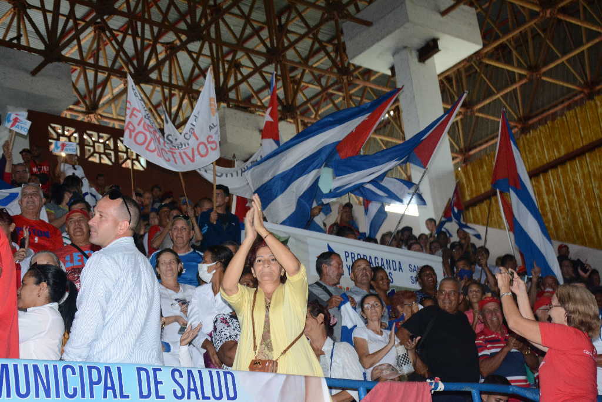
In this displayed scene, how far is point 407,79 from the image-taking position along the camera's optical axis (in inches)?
602

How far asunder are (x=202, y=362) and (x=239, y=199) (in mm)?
5231

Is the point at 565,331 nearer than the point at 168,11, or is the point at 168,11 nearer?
the point at 565,331

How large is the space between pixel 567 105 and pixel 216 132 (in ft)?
50.7

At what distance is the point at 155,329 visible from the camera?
3670 mm

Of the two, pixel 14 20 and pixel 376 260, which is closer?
pixel 376 260

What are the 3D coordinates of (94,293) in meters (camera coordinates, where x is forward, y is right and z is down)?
(3.43, -0.88, 0.39)

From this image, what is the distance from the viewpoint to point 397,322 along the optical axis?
6.74m

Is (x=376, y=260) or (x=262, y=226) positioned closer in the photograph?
(x=262, y=226)

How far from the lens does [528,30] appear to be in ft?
62.5

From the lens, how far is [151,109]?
1852cm

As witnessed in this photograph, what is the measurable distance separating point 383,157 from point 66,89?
818cm

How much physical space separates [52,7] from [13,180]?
10.0 m

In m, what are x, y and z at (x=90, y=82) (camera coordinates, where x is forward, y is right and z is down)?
(22.19, -5.80, -3.26)

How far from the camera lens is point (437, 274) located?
9.08 meters

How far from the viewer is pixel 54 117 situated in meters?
15.5

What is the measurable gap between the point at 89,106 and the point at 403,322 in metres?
13.4

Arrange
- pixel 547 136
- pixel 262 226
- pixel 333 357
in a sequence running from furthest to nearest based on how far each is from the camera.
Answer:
pixel 547 136, pixel 333 357, pixel 262 226

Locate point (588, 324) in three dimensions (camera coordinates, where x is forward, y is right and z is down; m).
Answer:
(4.41, 1.58, 0.67)

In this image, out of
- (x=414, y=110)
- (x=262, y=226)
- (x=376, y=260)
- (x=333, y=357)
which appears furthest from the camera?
(x=414, y=110)

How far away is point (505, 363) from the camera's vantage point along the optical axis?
6.00 metres

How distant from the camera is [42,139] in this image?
15.0 meters

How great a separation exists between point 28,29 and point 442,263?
44.6 ft
